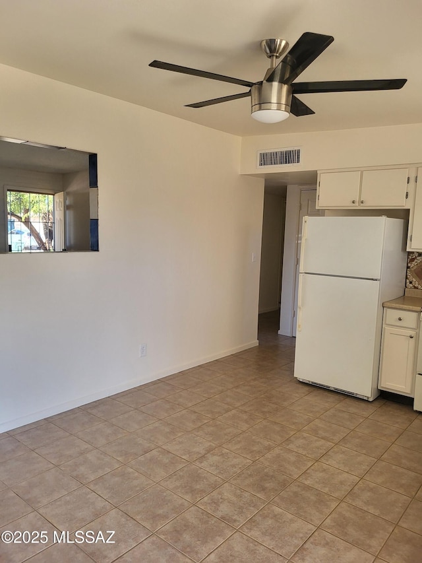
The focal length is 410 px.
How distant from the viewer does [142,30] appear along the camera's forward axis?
6.82ft

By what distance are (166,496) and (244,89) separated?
266 centimetres

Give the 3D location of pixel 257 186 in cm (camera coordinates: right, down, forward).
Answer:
(56, -114, 497)

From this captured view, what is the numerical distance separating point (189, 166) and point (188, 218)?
0.50 meters

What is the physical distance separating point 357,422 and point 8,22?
3396mm

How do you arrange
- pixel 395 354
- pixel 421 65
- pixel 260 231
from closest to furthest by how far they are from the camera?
1. pixel 421 65
2. pixel 395 354
3. pixel 260 231

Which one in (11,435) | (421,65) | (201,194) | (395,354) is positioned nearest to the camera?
(421,65)

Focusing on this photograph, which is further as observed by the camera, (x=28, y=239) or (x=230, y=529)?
(x=28, y=239)

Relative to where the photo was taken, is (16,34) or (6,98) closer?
(16,34)

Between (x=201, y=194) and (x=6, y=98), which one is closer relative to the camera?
(x=6, y=98)

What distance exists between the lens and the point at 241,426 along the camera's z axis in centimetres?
306

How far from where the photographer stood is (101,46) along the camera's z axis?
7.50ft

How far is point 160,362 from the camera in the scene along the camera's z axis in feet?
13.1

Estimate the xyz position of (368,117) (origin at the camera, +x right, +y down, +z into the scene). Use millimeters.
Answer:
(1318, -1371, 3443)

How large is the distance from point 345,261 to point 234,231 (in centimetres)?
148

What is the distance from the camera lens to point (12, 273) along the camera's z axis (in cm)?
282

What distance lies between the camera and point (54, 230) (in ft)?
9.98

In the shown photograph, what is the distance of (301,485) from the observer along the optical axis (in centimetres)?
238

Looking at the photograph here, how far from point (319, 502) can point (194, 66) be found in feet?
8.64

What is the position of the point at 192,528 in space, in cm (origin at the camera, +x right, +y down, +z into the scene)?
(-9, 120, 200)

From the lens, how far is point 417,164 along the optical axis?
360 cm

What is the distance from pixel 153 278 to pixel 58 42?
6.73 feet

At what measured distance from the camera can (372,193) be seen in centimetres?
383
